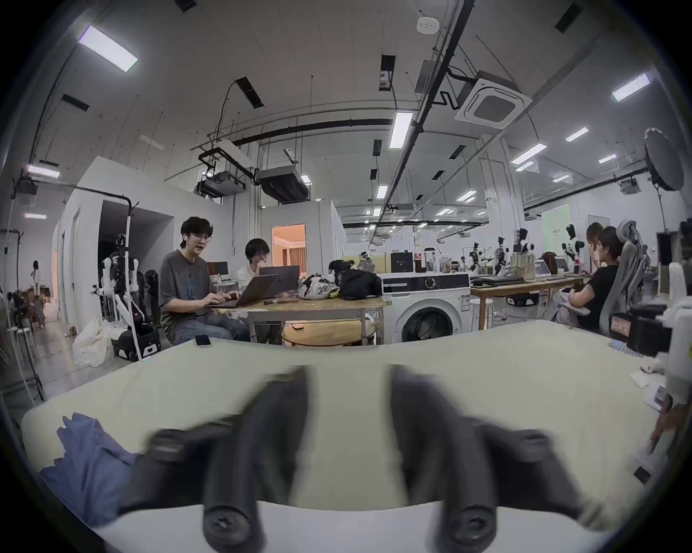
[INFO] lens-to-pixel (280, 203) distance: 6.12 m
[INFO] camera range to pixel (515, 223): 4.76 m
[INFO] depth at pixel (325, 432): 0.35 m
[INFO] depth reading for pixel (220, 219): 5.13 m
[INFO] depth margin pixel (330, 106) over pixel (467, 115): 1.17 m
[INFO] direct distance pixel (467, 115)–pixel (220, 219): 6.38 m
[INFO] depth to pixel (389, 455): 0.27 m
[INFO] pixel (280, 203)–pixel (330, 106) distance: 3.51 m
